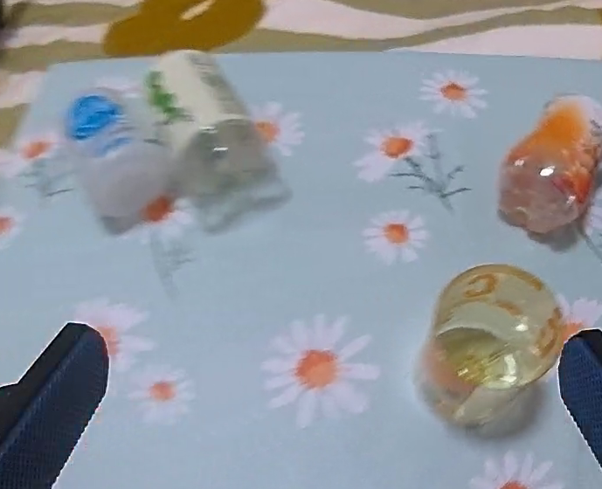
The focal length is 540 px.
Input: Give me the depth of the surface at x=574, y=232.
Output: approx. 13.1 in
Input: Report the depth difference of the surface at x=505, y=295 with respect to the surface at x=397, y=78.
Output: approx. -7.4 in
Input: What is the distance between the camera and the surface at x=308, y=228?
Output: approx. 13.7 in
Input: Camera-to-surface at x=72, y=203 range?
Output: approx. 14.5 in
